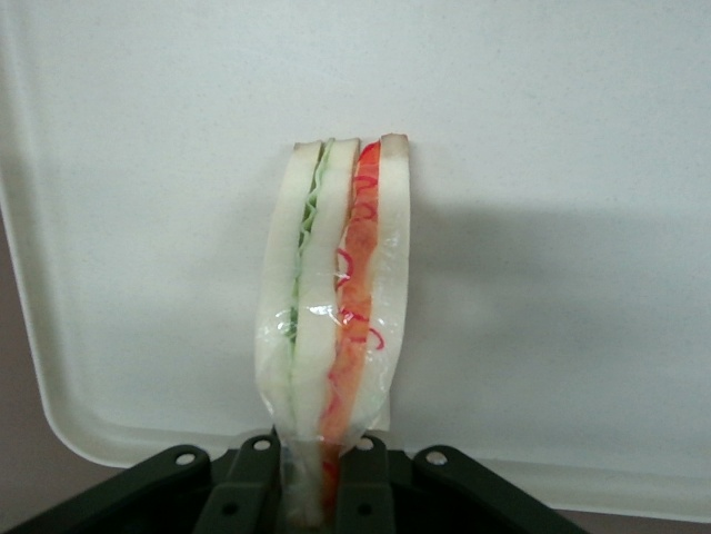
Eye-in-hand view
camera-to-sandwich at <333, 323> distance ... 4.7in
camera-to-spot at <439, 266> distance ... 7.7in
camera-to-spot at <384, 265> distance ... 5.1in
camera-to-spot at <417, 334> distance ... 8.1in
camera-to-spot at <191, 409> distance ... 9.1in
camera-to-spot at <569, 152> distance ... 6.9in
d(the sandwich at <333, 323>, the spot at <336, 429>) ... 1.1in
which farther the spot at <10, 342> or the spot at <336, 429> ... the spot at <10, 342>
